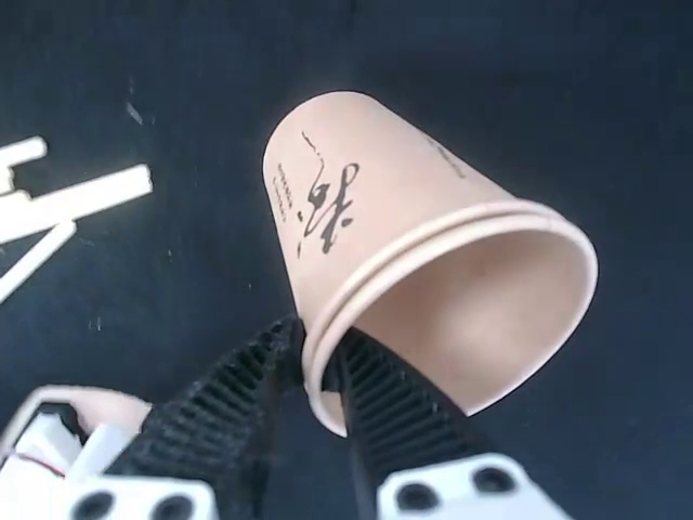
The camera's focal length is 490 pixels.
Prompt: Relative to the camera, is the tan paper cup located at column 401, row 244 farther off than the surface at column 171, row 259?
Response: No.

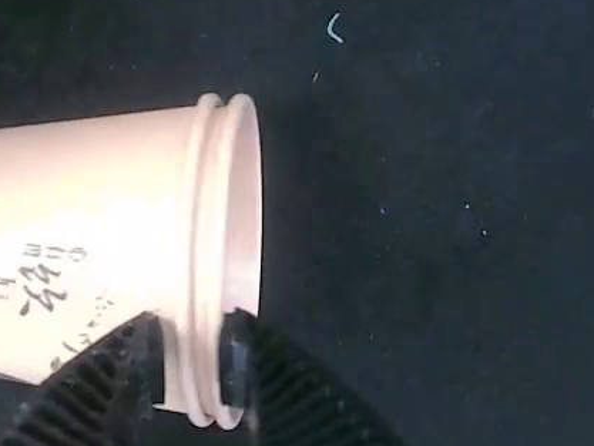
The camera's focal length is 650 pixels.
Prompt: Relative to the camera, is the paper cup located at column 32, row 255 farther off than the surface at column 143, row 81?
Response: No.

